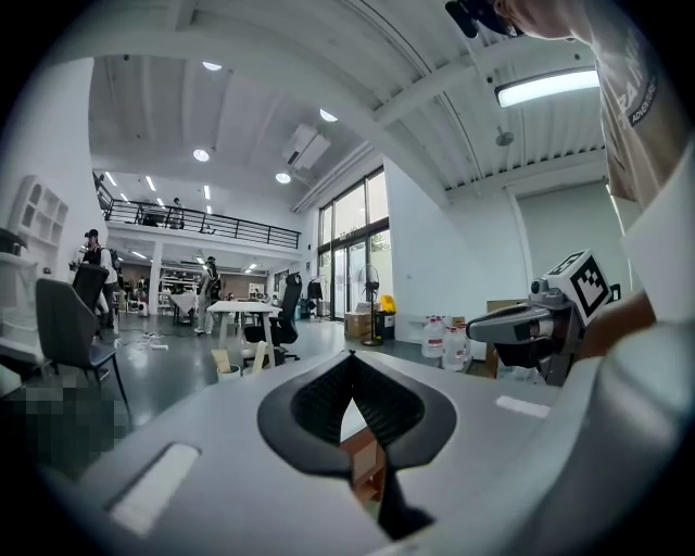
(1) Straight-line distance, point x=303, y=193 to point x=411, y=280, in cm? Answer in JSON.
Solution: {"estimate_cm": 560.7}
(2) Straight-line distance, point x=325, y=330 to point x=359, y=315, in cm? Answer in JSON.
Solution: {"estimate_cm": 107.7}
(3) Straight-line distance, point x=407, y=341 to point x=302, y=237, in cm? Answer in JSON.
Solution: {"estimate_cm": 547.0}
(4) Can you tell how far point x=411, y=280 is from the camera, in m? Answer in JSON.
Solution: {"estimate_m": 3.027}
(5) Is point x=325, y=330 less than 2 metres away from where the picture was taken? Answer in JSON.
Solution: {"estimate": false}
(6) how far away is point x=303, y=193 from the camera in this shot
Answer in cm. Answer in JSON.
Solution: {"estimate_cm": 621.0}
